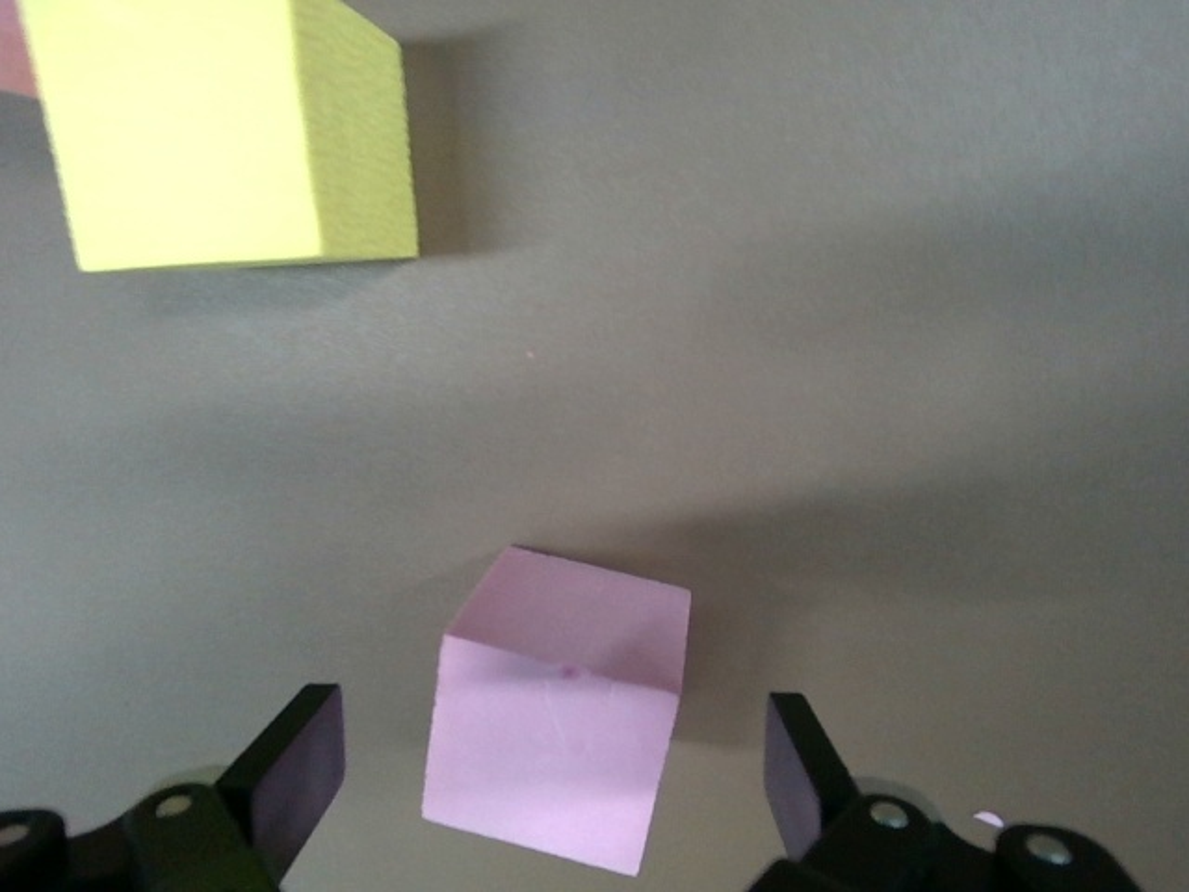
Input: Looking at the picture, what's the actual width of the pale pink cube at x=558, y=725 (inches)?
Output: approximately 2.4 in
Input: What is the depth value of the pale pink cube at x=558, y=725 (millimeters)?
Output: approximately 183 mm
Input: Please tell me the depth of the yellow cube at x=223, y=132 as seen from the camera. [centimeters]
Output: approximately 15.6 cm
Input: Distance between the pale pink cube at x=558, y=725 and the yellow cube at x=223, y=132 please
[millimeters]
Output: approximately 159 mm
